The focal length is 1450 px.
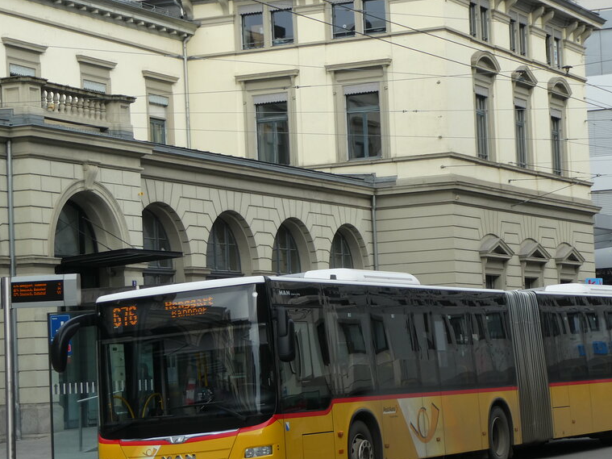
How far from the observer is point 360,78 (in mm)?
45815

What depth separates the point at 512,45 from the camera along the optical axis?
49.3 meters

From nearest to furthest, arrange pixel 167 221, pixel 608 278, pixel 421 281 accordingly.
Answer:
pixel 167 221 < pixel 421 281 < pixel 608 278

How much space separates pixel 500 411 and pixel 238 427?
23.1 feet

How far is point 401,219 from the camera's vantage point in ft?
147

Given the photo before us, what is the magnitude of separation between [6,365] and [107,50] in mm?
24641

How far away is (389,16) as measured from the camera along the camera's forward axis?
45035mm

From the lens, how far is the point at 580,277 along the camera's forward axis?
54183 mm

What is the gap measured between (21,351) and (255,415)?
13593 mm

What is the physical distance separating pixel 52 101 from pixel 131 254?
428 centimetres

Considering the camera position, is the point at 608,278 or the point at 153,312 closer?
the point at 153,312

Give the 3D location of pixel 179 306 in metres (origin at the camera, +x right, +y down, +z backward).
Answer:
(-1.54, 0.94, -17.68)

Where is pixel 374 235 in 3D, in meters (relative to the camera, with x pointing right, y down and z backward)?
(2.13, 0.18, -45.00)

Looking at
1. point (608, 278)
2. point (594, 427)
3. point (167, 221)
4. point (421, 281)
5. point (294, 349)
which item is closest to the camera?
point (294, 349)

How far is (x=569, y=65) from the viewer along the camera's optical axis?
53965mm

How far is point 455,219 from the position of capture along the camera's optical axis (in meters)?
44.4

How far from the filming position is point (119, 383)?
1787 centimetres

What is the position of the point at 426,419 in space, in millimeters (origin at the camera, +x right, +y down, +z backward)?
(1713, 2695, -20491)

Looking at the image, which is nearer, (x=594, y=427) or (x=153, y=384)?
(x=153, y=384)

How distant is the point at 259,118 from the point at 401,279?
2721 cm

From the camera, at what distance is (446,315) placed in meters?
21.6

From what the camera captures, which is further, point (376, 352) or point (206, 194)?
point (206, 194)

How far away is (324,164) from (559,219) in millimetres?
10573
